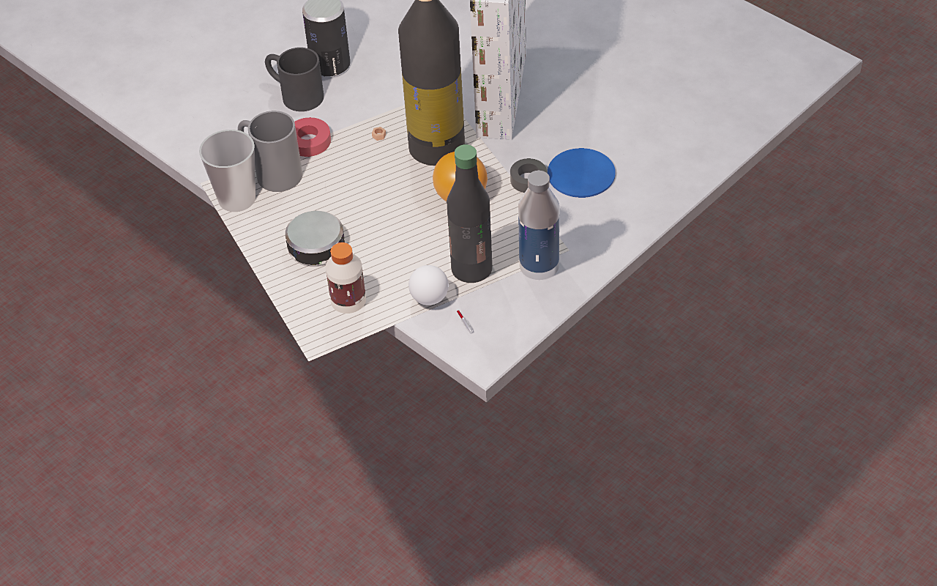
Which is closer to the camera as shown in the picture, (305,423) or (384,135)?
(384,135)

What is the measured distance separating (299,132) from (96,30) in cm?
45.8

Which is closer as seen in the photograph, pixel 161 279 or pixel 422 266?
pixel 422 266

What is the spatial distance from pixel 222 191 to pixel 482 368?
49.5cm

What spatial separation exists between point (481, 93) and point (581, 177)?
0.651ft

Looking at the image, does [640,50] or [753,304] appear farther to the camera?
[753,304]

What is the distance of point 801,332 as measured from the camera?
3.364 metres

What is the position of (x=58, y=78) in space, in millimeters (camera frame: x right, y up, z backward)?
(-671, 350, -2713)

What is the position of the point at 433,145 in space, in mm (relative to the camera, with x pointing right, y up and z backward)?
(-53, 224, -2513)

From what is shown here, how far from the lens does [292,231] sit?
241.5 centimetres

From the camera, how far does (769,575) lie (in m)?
2.993

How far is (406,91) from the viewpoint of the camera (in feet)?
8.066

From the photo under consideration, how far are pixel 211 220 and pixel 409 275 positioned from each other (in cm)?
133.3

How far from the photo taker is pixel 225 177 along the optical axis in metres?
2.428

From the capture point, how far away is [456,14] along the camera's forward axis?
109.59 inches

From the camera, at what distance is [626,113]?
2.608 metres

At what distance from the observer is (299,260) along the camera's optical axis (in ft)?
7.916
